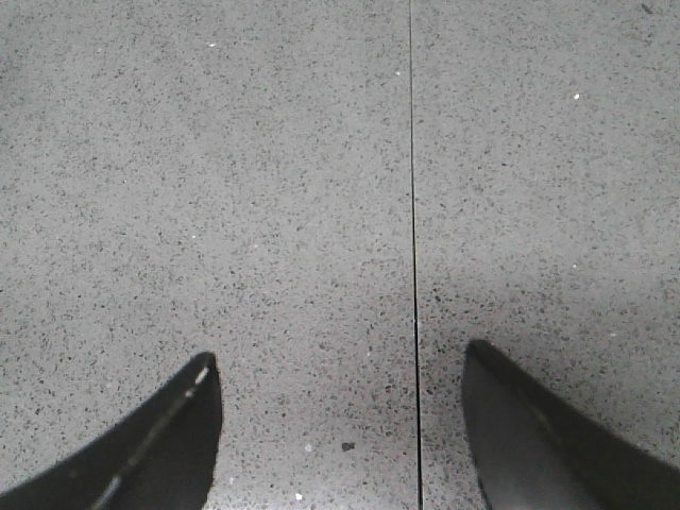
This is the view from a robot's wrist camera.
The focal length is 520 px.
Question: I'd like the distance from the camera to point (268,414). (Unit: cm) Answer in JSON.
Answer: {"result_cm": 30.7}

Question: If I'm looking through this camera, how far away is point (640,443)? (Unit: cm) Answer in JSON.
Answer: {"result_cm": 27.9}

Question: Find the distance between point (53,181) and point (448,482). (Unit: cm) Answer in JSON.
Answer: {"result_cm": 33.3}

